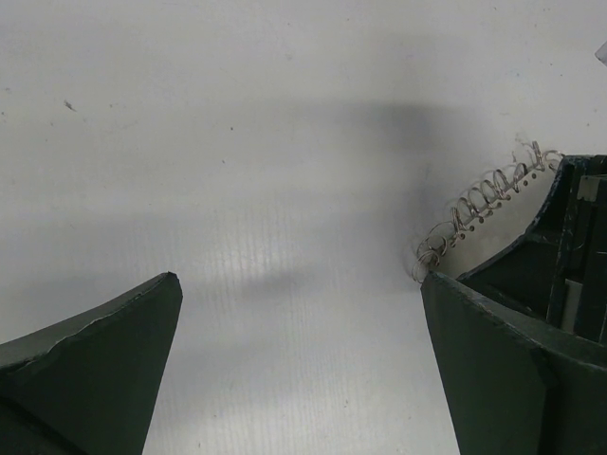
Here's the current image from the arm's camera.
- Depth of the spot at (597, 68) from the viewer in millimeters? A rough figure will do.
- 348 millimetres
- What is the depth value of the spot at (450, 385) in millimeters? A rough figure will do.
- 122 millimetres
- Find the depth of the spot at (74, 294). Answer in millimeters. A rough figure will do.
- 222 millimetres
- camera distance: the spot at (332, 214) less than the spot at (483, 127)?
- yes
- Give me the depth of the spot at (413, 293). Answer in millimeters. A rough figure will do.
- 276 millimetres
